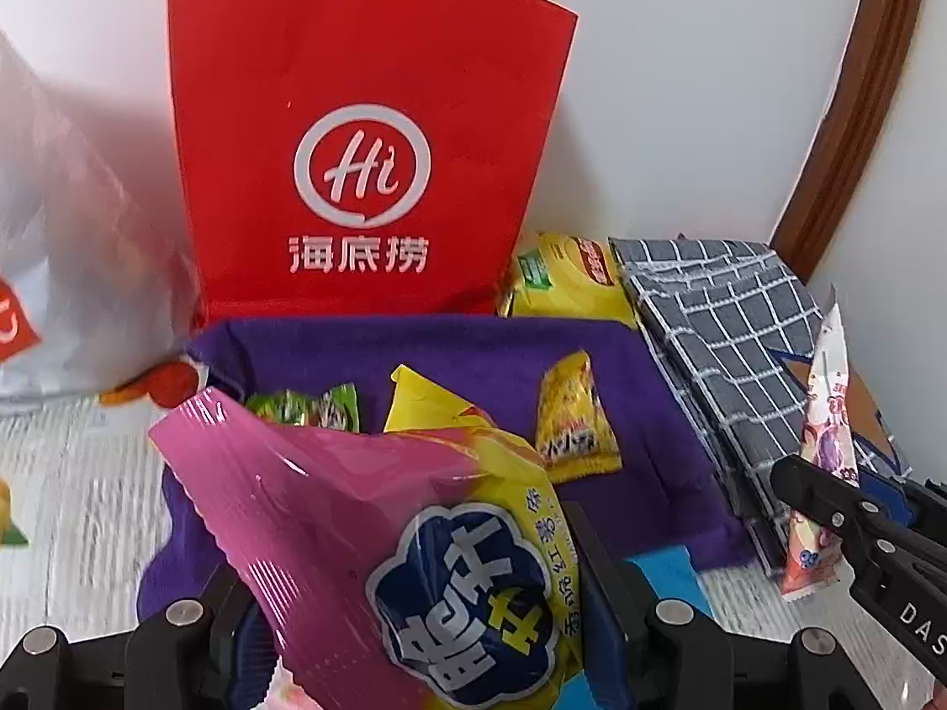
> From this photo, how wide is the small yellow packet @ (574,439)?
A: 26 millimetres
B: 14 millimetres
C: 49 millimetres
C
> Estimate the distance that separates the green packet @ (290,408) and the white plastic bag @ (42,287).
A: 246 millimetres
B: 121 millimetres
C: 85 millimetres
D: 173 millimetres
D
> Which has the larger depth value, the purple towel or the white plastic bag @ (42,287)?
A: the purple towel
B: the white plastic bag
A
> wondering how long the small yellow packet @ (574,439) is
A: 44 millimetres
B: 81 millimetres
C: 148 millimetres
B
